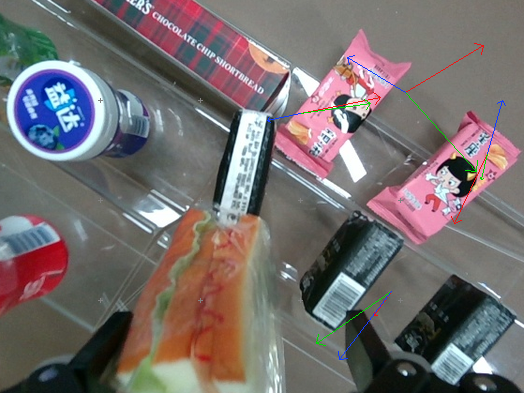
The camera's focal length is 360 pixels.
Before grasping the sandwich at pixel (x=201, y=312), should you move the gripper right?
no
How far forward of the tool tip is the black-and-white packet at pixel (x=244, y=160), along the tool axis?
7.4cm
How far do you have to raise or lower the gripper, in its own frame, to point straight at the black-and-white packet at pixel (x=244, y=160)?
up 6.2cm
